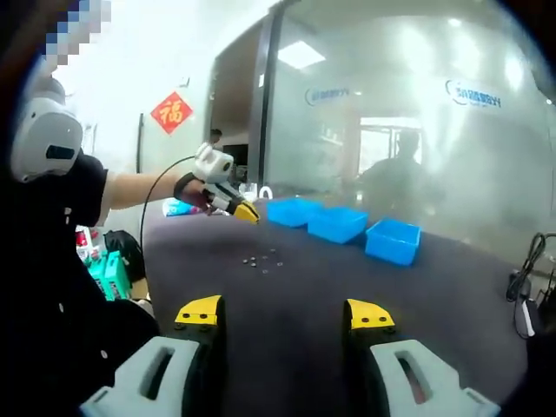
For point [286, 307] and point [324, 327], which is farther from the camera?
Point [286, 307] is further.
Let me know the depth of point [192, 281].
The depth is 24.8 centimetres.
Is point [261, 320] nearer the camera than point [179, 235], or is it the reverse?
Point [261, 320] is nearer.
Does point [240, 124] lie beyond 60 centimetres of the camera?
yes
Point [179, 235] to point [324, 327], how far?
Around 40.6 centimetres.
